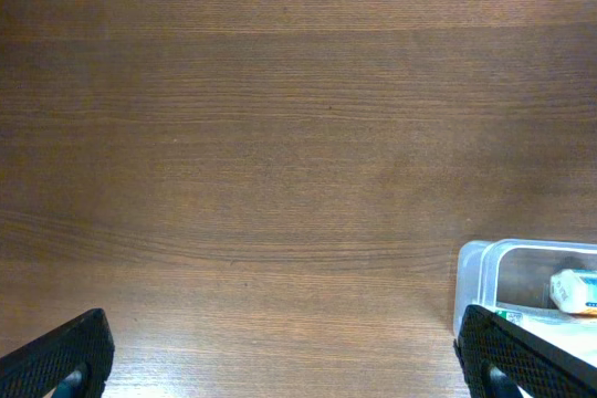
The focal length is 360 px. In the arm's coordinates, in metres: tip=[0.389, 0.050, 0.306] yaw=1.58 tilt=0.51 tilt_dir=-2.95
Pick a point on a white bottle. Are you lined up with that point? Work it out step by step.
White bottle: at (588, 292)
Spot straight below the gripper: (316, 243)
Gap right in the picture ≈ 0.262 m
Gap up in the picture ≈ -0.038 m
Picture right, in the arm's axes = (cos(yaw), sin(yaw)) = (cos(1.58), sin(1.58)) = (-0.009, 1.000)
Picture up, in the arm's axes = (-sin(yaw), cos(yaw)) = (-1.000, -0.009)
Move = gap right × picture right + gap up × picture up = 0.262 × (-0.009, 1.000) + (-0.038) × (-1.000, -0.009) = (0.036, 0.262) m
New position = tip + move = (0.389, 0.050) + (0.036, 0.262) = (0.425, 0.312) m
Distance to move = √(0.036² + 0.262²) = 0.264 m
Lined up (within 0.02 m)? 0.264 ≥ 0.02, so no
